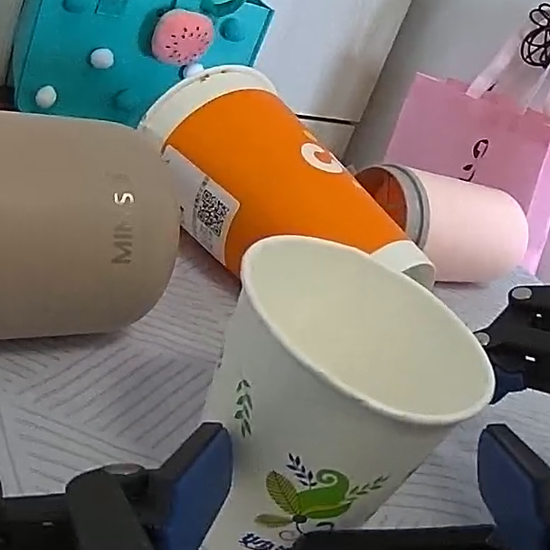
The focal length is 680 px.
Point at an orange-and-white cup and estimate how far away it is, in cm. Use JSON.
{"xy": [251, 176], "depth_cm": 27.8}
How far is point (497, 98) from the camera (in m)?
1.010
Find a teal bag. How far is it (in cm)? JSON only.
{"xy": [116, 25], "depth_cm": 69.9}
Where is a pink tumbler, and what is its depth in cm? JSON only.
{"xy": [468, 229], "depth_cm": 37.3}
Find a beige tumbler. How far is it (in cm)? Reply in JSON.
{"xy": [1, 225], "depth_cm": 17.2}
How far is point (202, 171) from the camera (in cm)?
28.4
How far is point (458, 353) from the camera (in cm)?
18.3
